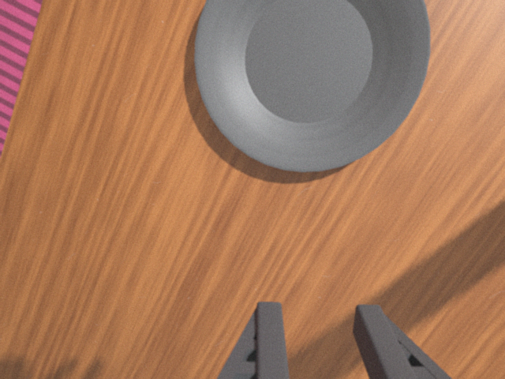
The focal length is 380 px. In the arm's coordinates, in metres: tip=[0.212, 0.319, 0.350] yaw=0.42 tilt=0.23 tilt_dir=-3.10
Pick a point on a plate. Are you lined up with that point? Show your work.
Plate: pixel (311, 76)
Spot straight below the gripper: (333, 163)
Error right in the image ≈ -0.026 m
Error up in the image ≈ 0.076 m
Image right, in the arm's axes = (cos(yaw), sin(yaw)) = (cos(0.42), sin(0.42)) = (0.913, 0.408)
Image up, in the arm's axes = (-sin(yaw), cos(yaw)) = (-0.408, 0.913)
Move = error right · image right + error up · image up = -0.026 · (0.913, 0.408) + 0.076 · (-0.408, 0.913) = (-0.055, 0.059) m
New position = tip + move = (0.212, 0.319) + (-0.055, 0.059) = (0.157, 0.378) m
Distance to move = √((-0.055)² + 0.059²) = 0.081 m
Lined up (within 0.02 m)? 0.081 ≥ 0.02, so no
